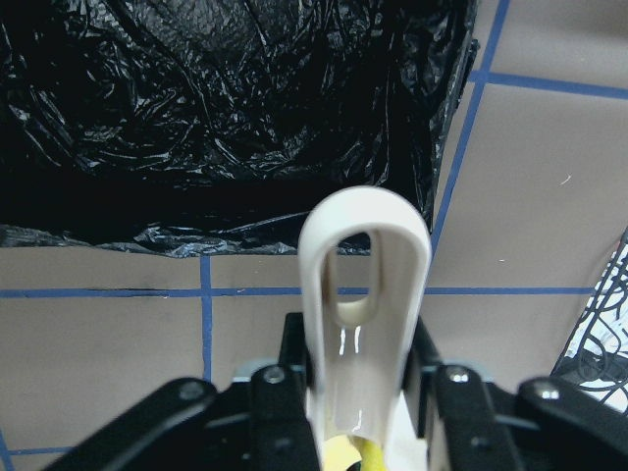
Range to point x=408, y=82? 14.7 inches.
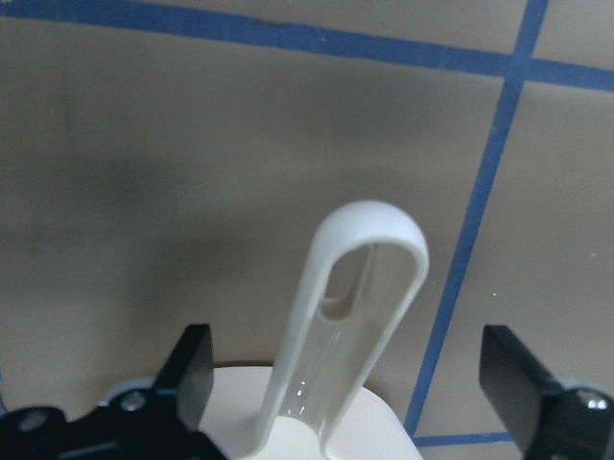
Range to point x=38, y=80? 6.7 inches.
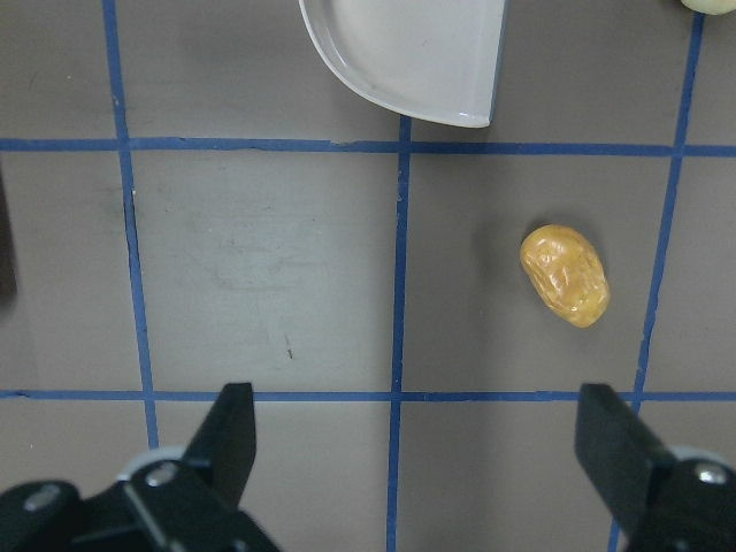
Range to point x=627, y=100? 18.2 inches.
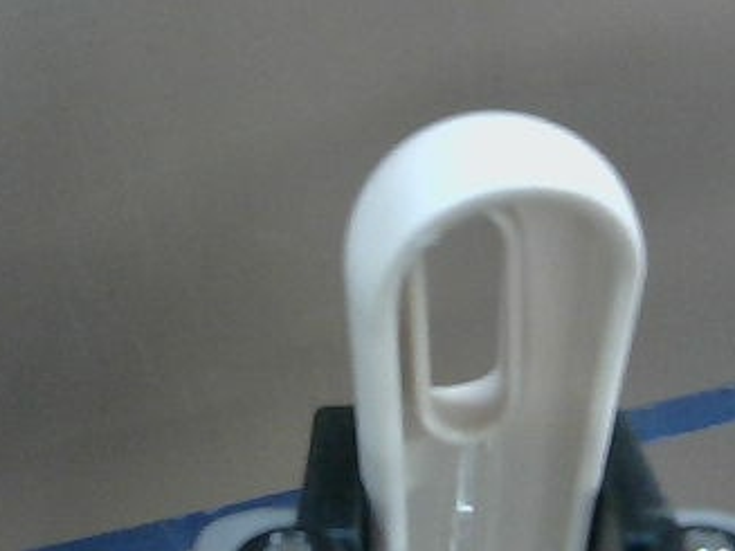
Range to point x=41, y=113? 8.6 inches.
